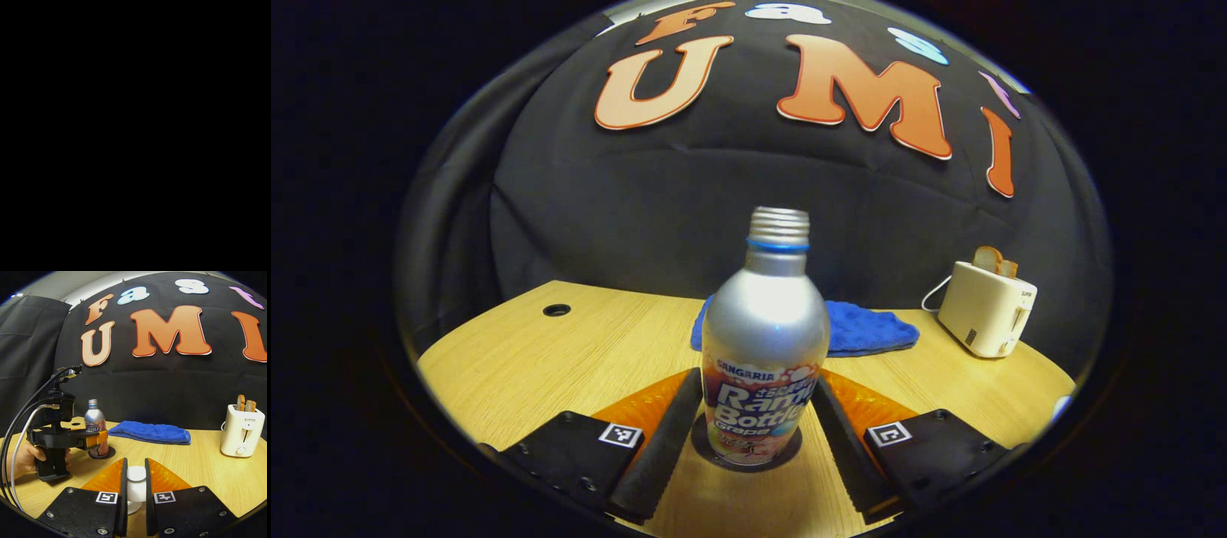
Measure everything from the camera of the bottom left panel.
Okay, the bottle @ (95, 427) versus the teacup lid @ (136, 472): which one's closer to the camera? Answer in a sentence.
Comparing how far the bottle @ (95, 427) and the teacup lid @ (136, 472) are from the camera, the nearer is the teacup lid.

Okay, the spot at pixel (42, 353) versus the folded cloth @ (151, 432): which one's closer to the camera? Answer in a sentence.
Comparing how far the spot at pixel (42, 353) and the folded cloth @ (151, 432) are from the camera, the nearer is the folded cloth @ (151, 432).

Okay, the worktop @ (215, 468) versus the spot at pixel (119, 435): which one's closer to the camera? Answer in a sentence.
Comparing how far the worktop @ (215, 468) and the spot at pixel (119, 435) are from the camera, the nearer is the worktop @ (215, 468).

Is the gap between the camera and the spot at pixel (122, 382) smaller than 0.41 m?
nope

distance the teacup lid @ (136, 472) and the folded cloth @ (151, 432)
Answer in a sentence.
The straight-line distance between the teacup lid @ (136, 472) and the folded cloth @ (151, 432) is 376 mm.

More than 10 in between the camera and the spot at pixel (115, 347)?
yep

